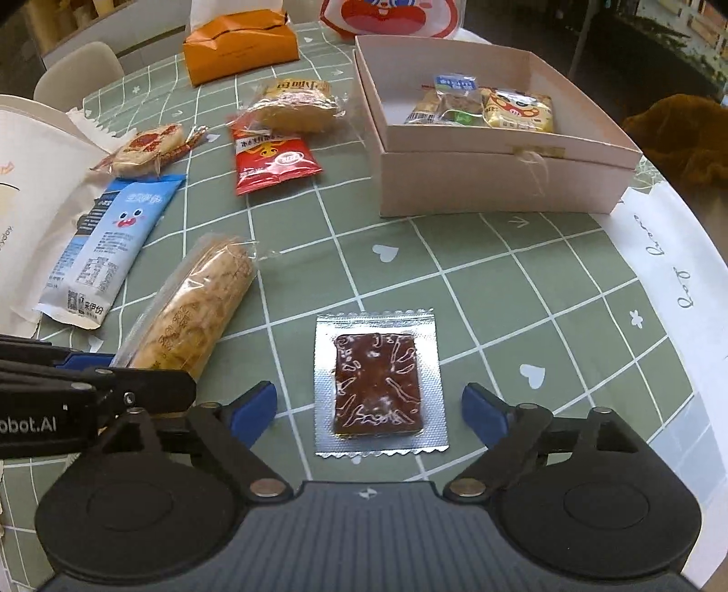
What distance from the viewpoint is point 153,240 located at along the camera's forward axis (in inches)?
8.26

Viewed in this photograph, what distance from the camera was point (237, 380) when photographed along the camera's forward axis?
16.0 cm

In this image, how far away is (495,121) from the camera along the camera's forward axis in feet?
0.76

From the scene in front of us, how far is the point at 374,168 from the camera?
0.683 feet

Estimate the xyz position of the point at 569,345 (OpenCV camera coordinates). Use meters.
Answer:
(0.114, 0.022, 0.167)

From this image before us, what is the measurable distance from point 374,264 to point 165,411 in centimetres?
13.4

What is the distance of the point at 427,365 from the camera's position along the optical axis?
6.44 inches

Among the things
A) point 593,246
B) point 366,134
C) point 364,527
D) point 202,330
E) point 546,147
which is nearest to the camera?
point 364,527

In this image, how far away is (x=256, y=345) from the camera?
170 millimetres

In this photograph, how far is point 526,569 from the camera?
0.03 meters

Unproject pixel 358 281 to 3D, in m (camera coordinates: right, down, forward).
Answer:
(-0.005, -0.014, 0.189)

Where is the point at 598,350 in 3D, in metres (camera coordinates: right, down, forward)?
(0.136, 0.026, 0.165)

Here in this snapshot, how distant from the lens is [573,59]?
1.44 m

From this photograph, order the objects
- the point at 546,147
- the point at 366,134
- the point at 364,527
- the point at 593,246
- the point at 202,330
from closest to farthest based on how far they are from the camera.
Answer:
the point at 364,527 < the point at 202,330 < the point at 546,147 < the point at 593,246 < the point at 366,134

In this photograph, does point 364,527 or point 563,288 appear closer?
point 364,527

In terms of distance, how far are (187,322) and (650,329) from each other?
0.916 ft

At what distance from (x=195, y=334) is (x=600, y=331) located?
224mm

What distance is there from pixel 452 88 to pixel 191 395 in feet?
1.02

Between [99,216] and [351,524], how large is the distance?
289mm

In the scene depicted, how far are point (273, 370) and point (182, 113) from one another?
339 mm

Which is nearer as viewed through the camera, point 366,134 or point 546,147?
point 546,147

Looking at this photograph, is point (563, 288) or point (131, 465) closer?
point (131, 465)

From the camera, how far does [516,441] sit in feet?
0.23
